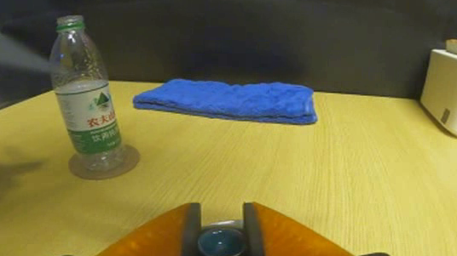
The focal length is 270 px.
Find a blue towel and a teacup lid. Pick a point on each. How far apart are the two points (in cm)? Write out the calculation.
Blue towel: at (228, 99), depth ≈ 54.8 cm
Teacup lid: at (223, 243), depth ≈ 10.7 cm
Offset across the image ≈ 8.8 cm
Depth offset = 54.8 - 10.7 = 44.1 cm
Straight-line distance = √(offset across the image² + depth offset²) = √(8.8² + 44.1²) = 45.0 cm
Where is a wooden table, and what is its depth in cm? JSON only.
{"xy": [373, 195], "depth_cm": 26.0}
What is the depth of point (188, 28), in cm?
59.0
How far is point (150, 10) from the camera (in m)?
0.582
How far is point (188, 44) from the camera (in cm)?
61.5
